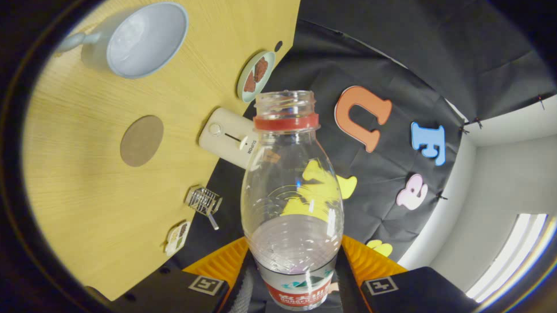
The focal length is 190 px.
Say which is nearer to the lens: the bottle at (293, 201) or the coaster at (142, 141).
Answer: the bottle
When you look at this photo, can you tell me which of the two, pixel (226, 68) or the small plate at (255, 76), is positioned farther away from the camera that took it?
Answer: the small plate at (255, 76)
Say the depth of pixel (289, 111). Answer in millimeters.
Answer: about 85 mm
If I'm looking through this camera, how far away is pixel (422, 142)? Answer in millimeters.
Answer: about 950 mm
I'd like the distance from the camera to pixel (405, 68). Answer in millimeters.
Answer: about 851 mm
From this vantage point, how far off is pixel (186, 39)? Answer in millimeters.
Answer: about 228 mm
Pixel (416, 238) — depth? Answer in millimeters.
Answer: about 1011 mm
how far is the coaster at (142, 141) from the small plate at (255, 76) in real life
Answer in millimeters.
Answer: about 441 mm
